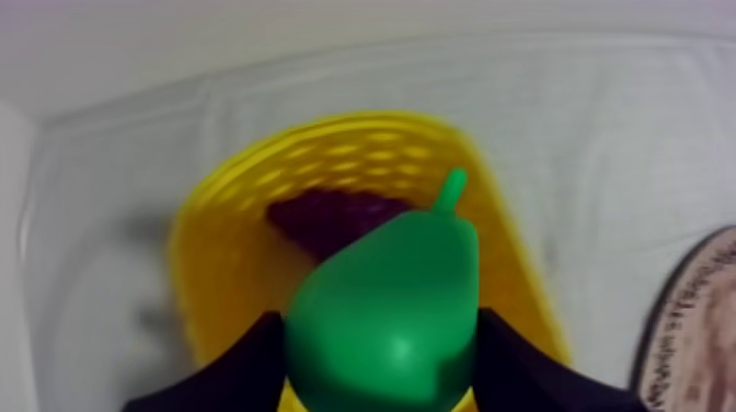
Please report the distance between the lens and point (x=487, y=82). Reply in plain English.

Point (x=487, y=82) appears at a camera distance of 376 mm.

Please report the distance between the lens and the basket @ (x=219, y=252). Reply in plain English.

The basket @ (x=219, y=252) appears at a camera distance of 275 mm.

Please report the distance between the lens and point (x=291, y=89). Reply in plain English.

Point (x=291, y=89) appears at a camera distance of 383 mm.

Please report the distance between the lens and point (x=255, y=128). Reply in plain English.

Point (x=255, y=128) appears at a camera distance of 376 mm.

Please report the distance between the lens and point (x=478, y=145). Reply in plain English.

Point (x=478, y=145) appears at a camera distance of 360 mm.

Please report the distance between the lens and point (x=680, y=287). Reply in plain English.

Point (x=680, y=287) appears at a camera distance of 309 mm.

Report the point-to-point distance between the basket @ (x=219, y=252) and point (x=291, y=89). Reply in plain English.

A straight line from the basket @ (x=219, y=252) to point (x=291, y=89) would be 181 mm long.

